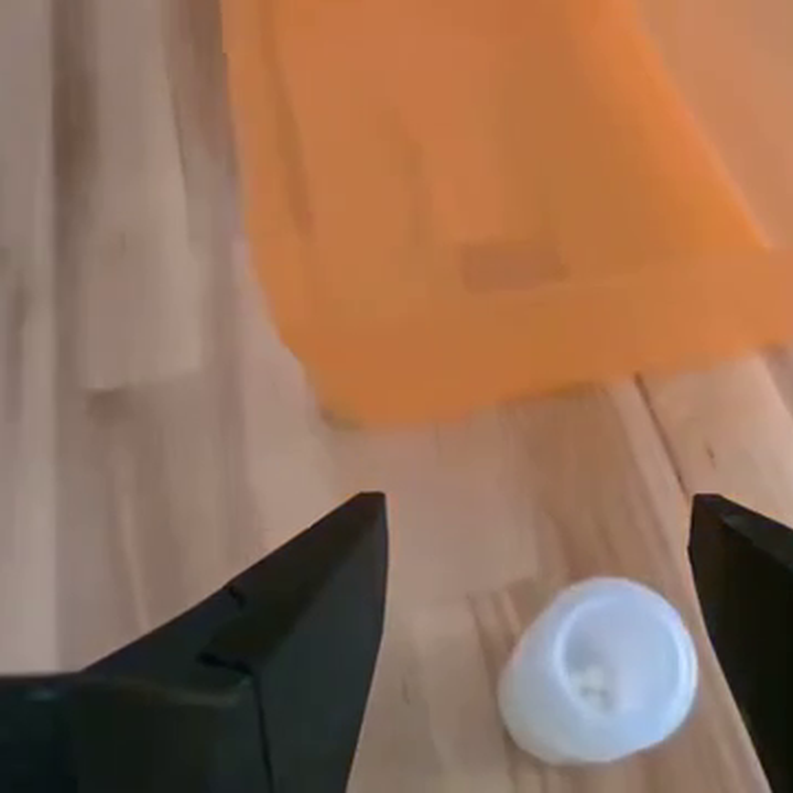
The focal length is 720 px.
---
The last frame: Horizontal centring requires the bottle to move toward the left.
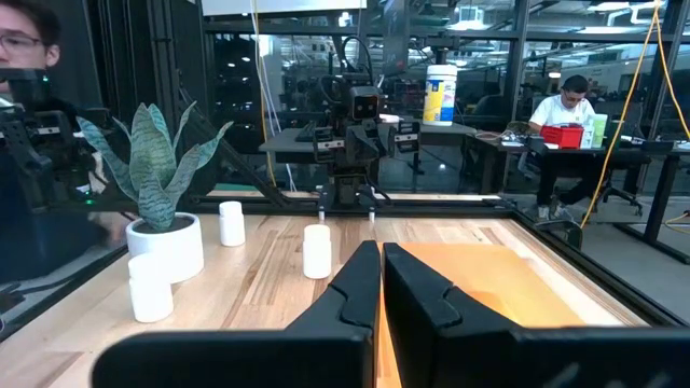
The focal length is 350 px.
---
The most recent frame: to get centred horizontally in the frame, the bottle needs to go right.
